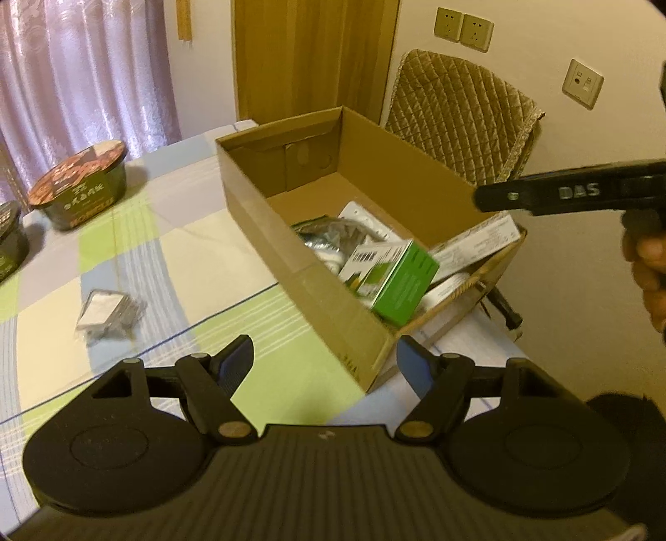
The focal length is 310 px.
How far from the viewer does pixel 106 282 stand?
1.177 ft

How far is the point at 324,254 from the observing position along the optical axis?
1.108 feet

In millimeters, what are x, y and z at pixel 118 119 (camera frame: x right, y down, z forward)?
(-958, -674, 1072)

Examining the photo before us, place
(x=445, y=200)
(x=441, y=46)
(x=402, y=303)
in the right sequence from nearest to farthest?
(x=402, y=303)
(x=445, y=200)
(x=441, y=46)

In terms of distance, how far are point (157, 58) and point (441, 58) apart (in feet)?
3.80

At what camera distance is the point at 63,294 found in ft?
1.10

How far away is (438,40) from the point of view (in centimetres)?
63.6

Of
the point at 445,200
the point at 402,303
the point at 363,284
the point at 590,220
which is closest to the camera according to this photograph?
the point at 402,303

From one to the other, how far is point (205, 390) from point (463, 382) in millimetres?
73

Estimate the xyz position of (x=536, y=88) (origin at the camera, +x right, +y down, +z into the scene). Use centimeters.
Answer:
(48.4, -40.9, 50.5)

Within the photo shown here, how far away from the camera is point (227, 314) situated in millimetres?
350

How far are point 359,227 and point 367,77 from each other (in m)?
0.69

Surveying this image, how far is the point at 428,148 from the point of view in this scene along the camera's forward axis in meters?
0.78

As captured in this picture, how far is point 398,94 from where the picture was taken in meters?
0.77

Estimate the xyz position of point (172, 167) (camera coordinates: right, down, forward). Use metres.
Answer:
(-0.303, -0.195, 0.539)

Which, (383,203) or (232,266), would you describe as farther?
(383,203)

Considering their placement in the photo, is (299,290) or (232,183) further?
(232,183)

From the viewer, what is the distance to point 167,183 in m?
0.50

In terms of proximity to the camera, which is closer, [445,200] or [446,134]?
[445,200]

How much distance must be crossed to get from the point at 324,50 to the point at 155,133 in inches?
40.20

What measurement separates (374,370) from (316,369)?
85 millimetres

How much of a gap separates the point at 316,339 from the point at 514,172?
62.8 cm

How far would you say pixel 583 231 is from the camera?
565 mm
